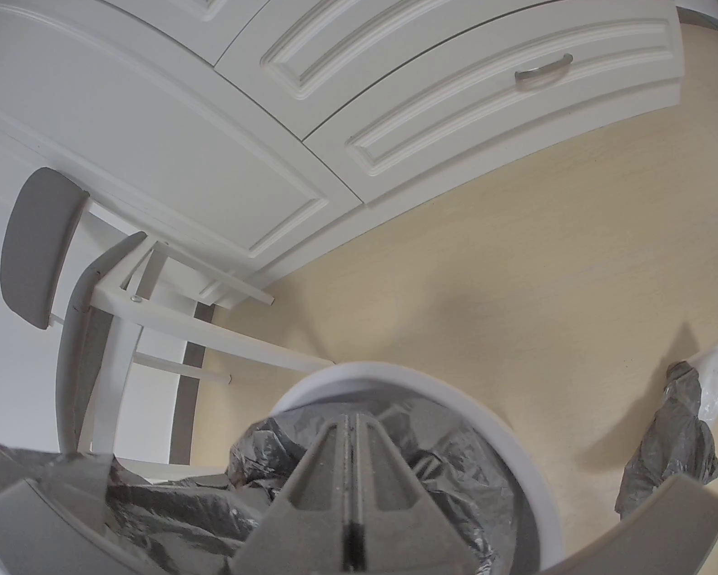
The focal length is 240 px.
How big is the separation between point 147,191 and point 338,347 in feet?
1.829

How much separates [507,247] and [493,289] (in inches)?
2.98

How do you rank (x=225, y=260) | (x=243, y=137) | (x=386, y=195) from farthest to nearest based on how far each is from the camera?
(x=225, y=260), (x=386, y=195), (x=243, y=137)

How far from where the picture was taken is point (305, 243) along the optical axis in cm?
59.7

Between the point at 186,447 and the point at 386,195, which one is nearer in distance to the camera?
the point at 386,195

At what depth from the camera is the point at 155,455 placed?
0.616m

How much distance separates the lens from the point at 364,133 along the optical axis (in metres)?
0.350

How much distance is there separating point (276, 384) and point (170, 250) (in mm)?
435

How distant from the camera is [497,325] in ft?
1.019

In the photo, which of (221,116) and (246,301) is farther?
(246,301)

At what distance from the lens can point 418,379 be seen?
0.119 meters

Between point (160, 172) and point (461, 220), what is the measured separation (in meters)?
0.606

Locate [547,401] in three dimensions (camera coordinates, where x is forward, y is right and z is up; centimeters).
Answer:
(23.0, 23.9, -13.9)

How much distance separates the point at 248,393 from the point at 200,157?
619 mm

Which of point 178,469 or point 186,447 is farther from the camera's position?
point 186,447

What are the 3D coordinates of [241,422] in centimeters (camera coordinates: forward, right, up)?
(58.5, -34.6, -40.0)

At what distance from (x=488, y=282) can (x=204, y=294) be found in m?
0.906

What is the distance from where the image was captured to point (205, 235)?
1.750ft

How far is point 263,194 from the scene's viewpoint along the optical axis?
0.446 metres

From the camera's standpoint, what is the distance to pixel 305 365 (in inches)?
15.75

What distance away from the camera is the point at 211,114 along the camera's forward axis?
0.288m

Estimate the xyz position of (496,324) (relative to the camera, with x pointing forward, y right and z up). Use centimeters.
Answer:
(31.2, 20.0, -5.1)

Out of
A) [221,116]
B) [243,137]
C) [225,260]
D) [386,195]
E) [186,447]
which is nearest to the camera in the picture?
[221,116]
